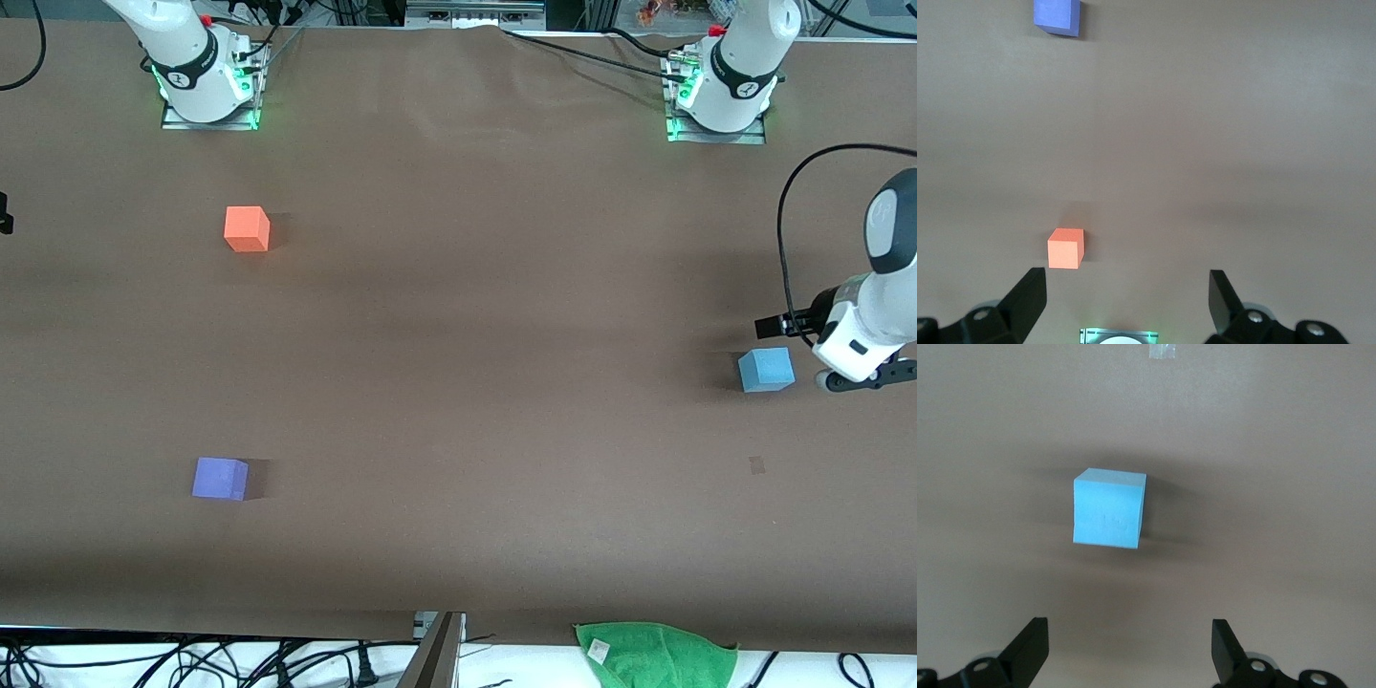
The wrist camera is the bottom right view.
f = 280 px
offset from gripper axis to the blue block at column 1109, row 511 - 1.9 cm left and 6.4 cm up
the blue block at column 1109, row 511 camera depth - 21.1 cm
